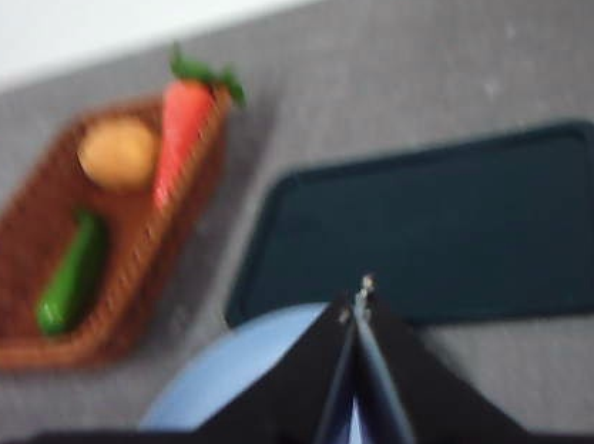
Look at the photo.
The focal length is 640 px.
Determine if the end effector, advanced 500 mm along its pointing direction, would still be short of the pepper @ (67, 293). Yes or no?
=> No.
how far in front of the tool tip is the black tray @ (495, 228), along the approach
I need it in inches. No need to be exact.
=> About 11 in.
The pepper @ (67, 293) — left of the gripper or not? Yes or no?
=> Yes.
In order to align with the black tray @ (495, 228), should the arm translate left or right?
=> Right.
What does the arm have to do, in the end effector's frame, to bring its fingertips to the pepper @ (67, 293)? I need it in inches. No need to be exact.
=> Left: 9 in; down: 7 in; forward: 12 in.
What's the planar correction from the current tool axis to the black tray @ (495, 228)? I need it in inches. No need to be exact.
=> Right: 4 in; down: 4 in.
